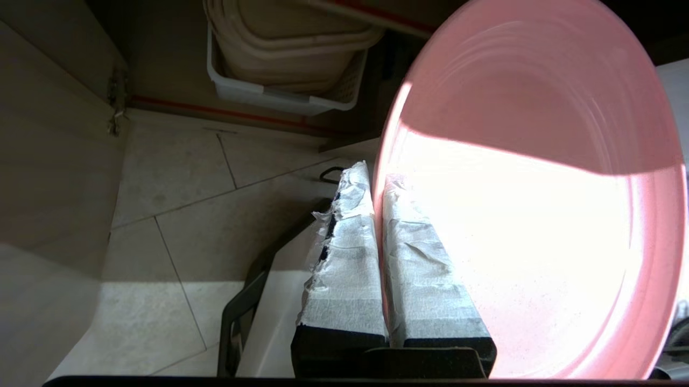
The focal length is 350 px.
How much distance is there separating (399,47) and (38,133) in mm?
553

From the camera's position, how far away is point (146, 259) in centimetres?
75.7

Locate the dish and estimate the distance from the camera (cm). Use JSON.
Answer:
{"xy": [538, 188], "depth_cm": 17.7}

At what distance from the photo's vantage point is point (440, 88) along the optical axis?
0.467 feet

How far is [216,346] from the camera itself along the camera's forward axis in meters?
0.82

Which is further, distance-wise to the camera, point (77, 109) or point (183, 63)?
point (183, 63)

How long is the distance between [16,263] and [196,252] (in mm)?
459

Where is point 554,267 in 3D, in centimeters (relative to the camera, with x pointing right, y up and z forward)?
(10.8, -3.6, 18.3)

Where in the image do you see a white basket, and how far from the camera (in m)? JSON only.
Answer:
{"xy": [286, 96], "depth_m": 0.588}

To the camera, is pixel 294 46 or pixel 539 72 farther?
pixel 294 46

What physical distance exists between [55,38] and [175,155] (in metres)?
0.44

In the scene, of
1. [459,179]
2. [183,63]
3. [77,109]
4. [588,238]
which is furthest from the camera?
[183,63]

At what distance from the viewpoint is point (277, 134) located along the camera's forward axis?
749mm

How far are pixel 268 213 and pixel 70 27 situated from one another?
1.773 ft

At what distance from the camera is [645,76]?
16.8 centimetres

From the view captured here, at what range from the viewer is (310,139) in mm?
780

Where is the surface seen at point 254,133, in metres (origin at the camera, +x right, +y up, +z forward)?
(-0.198, 0.139, 0.736)

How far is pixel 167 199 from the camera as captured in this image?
769 millimetres

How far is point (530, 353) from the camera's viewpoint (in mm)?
170
